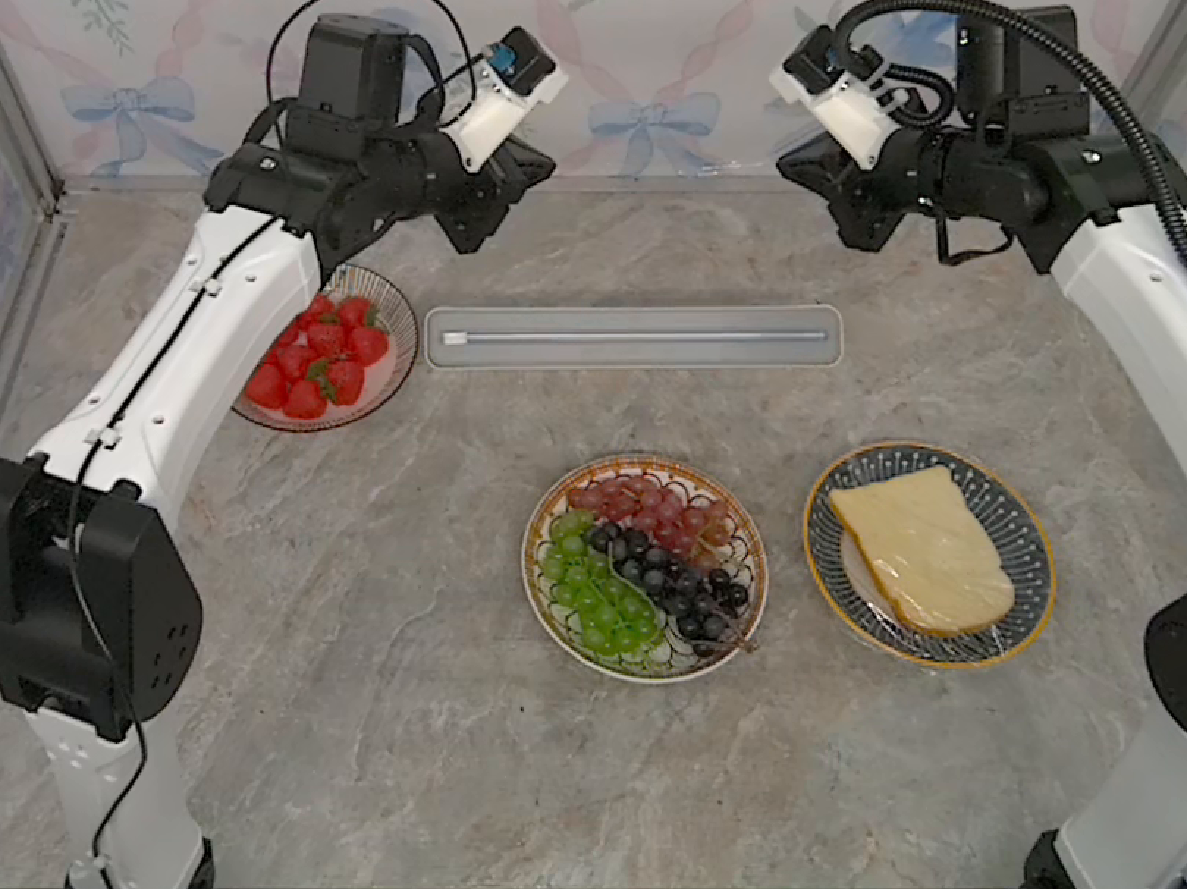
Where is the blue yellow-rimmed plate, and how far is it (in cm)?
(923, 547), 91.7 cm
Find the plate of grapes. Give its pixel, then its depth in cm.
(636, 569), 89.6 cm
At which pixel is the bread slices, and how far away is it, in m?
(941, 566), 0.903 m
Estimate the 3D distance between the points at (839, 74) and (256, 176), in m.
0.369
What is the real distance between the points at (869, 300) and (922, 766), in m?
0.470
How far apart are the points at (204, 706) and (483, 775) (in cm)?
22.9
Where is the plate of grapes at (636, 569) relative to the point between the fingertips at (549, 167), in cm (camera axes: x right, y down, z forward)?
7.4, 32.0, 7.4
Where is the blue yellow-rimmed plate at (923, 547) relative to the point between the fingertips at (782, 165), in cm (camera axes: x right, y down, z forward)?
14.1, 31.0, 9.2
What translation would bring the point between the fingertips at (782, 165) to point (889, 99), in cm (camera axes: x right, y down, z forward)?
3.6, -2.7, -12.7
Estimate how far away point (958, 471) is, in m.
0.973
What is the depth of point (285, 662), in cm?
89.5
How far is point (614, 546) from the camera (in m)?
0.912
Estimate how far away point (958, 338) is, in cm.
110.9
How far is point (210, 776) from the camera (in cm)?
83.9
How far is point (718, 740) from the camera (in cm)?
85.6
